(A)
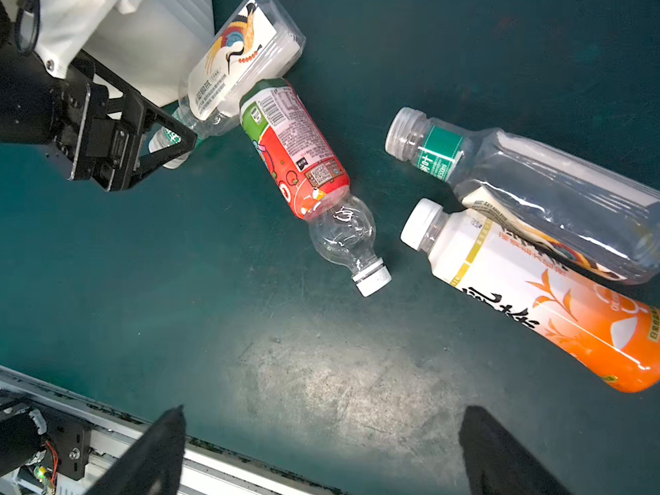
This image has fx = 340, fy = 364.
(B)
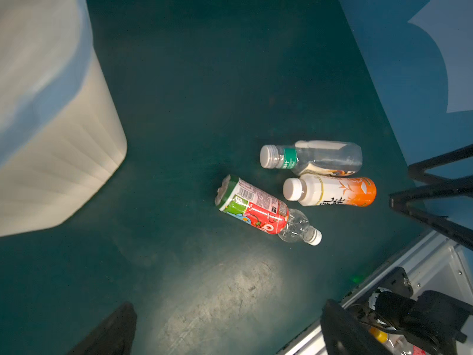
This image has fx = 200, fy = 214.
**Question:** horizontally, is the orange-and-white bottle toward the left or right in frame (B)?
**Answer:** Right.

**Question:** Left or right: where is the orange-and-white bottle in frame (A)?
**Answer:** Right.

